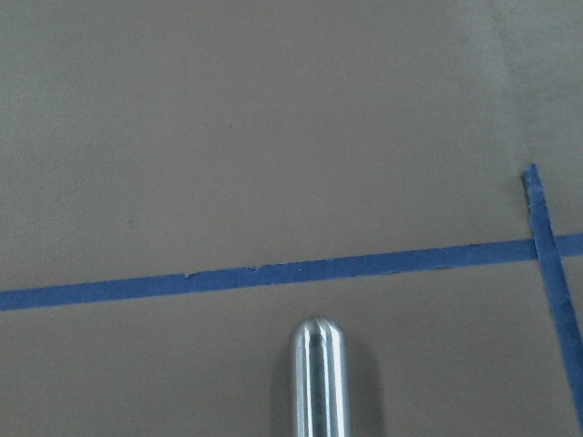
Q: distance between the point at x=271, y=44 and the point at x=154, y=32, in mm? 71 millimeters
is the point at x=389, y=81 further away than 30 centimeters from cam nope
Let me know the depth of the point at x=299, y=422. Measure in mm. 178 millimeters
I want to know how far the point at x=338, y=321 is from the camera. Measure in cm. 19.2 centimeters
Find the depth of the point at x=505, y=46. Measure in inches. 8.9 inches
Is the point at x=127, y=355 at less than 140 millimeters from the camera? nope
